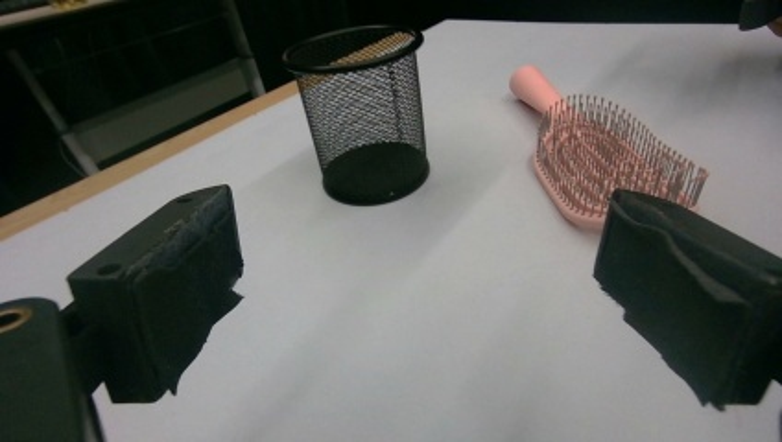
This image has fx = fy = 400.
Operator: With y measured downward from the top of the image, whose center has the lower y number, the cup or the pink plastic hairbrush?
Robot: the cup
Operator: If the image were mirrored left-to-right, which side would the pink plastic hairbrush be on relative to the cup, left or right?
Robot: left
Operator: If a cloth is pulled across the picture starting from the right edge, which gets covered first: the pink plastic hairbrush or the cup?
Robot: the pink plastic hairbrush
Operator: Suppose the pink handle gets bumped leftward in the photo. Does that move it toward the centre?
Robot: yes
Operator: First claim: the cup is closer to the camera than the pink handle. Second claim: the pink handle is closer to the camera than the cup. Which should be accepted, the second claim or the first claim?
Robot: the first claim
